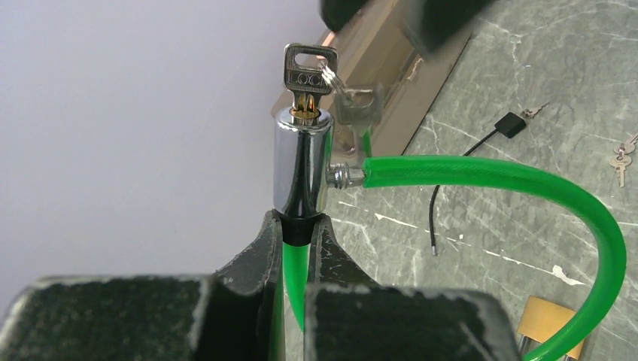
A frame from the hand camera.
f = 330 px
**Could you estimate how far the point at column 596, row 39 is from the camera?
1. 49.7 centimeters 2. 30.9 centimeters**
1.

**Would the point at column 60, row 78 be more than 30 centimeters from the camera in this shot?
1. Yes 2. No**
1.

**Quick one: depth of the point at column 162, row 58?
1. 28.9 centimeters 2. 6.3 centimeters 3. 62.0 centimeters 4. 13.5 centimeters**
3.

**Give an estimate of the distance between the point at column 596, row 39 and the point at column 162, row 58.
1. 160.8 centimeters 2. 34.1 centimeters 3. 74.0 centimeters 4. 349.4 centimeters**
3.

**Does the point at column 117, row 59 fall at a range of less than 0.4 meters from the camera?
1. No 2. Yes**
1.

